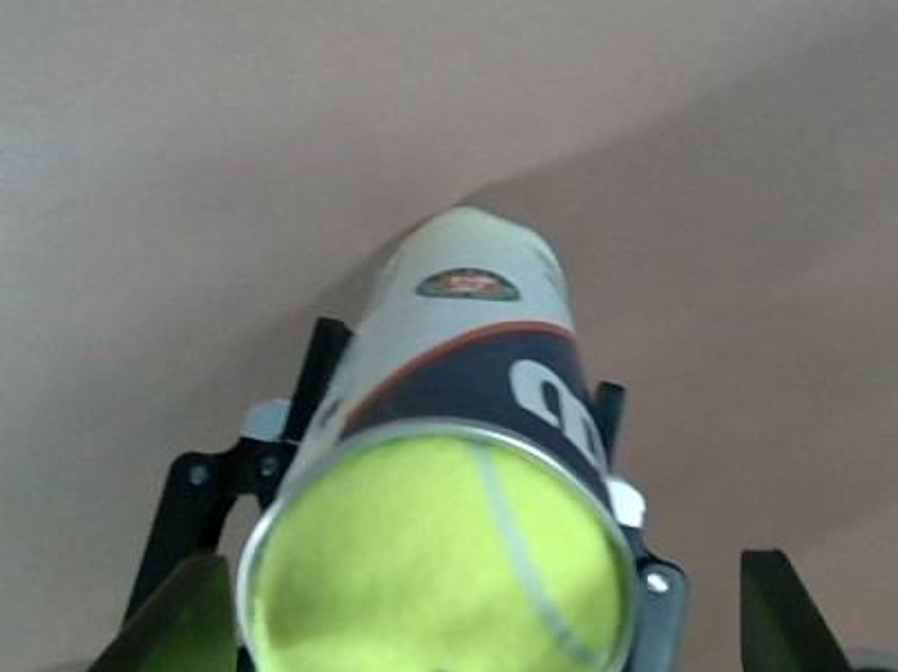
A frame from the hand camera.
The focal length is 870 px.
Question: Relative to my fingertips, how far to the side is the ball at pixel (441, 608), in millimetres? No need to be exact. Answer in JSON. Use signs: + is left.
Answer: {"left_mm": 7}

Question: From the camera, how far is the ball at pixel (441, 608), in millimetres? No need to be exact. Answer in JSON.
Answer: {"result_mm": 148}

